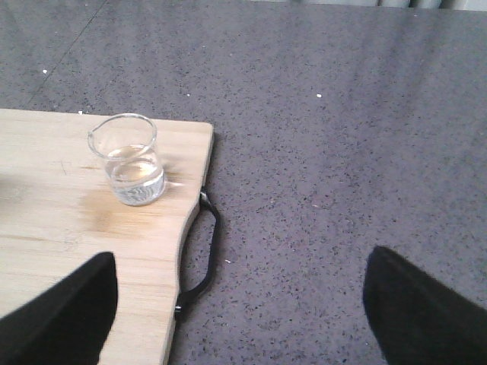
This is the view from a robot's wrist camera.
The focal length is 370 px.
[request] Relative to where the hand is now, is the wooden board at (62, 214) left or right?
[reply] Left
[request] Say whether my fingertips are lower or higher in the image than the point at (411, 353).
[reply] Higher
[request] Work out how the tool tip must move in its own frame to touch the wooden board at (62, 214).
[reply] Left 0.145 m, down 0.065 m and forward 0.173 m
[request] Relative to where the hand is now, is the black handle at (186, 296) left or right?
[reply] Left
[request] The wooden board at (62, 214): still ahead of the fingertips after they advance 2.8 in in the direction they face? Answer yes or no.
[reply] Yes
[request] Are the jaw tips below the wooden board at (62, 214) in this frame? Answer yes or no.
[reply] Yes
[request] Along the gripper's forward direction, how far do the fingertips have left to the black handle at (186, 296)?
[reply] 0.116 m
